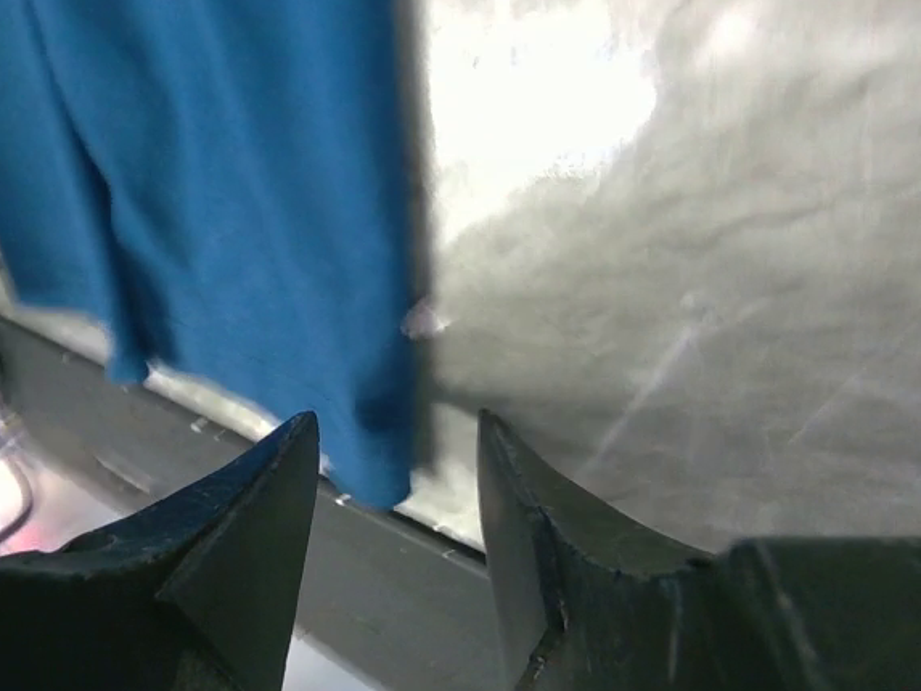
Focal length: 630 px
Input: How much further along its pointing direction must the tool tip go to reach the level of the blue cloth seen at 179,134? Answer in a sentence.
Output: Only counting the approach direction, the blue cloth seen at 179,134 is forward of the fingertip plane by 6.4 centimetres.
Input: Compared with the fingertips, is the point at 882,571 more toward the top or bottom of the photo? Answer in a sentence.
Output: The point at 882,571 is nearer the bottom of the photo than the fingertips.
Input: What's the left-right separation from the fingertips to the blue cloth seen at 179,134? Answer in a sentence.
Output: Taken left-right from the claw, the blue cloth seen at 179,134 is located 5.7 centimetres left.
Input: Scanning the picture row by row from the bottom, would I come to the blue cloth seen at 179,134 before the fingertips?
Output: No.
